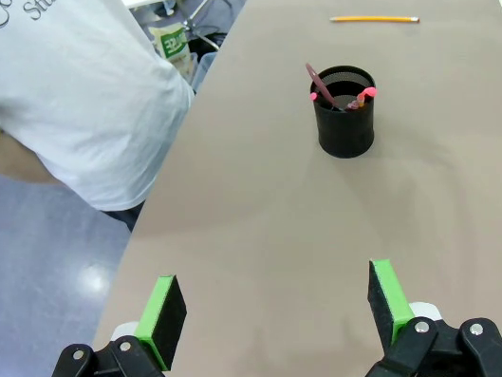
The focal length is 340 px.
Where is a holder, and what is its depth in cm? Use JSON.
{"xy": [344, 113], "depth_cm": 39.8}
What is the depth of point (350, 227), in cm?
43.0
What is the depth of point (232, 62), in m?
0.640
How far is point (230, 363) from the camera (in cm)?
37.7
